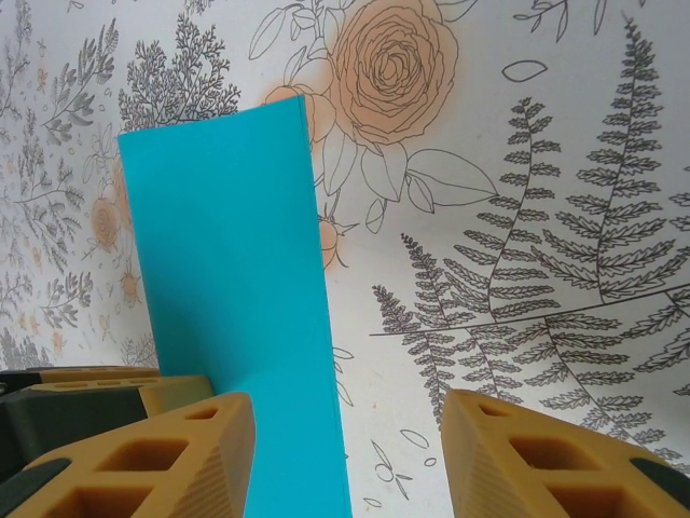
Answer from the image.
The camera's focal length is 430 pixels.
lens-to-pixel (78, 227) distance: 0.25 metres
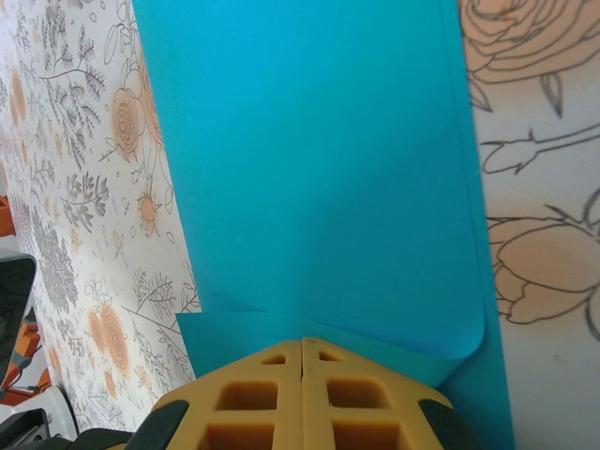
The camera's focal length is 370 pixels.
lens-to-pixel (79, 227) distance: 0.24 metres
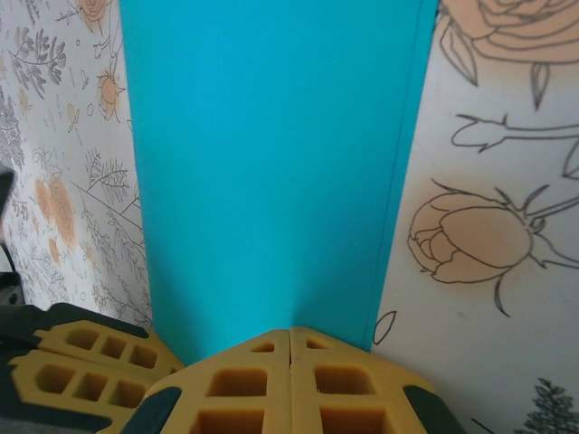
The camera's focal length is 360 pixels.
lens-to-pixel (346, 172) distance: 0.07 metres
